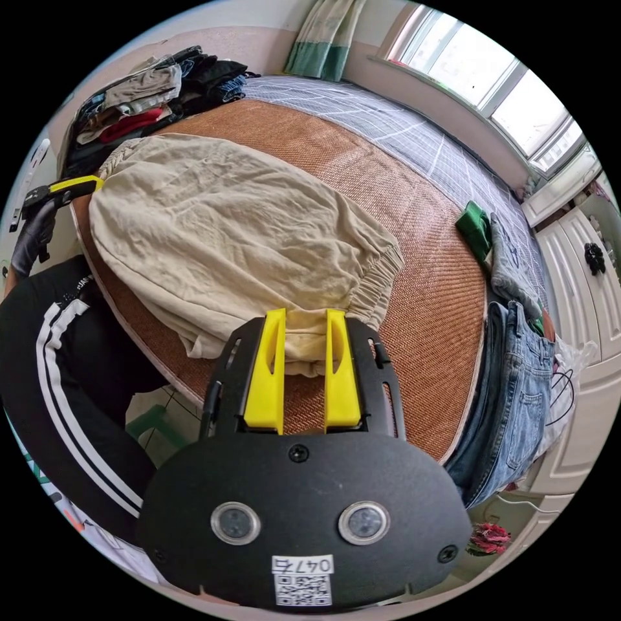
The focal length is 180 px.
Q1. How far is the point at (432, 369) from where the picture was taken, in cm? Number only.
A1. 20.4

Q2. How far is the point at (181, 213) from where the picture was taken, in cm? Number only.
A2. 16.7

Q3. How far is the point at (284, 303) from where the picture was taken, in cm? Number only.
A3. 17.1

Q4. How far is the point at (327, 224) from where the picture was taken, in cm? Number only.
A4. 19.6

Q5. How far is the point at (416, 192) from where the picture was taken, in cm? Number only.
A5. 31.3

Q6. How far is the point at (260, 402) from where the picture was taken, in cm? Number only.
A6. 6.5

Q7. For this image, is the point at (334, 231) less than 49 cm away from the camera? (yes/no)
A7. yes

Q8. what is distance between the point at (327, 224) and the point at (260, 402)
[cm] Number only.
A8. 19.6

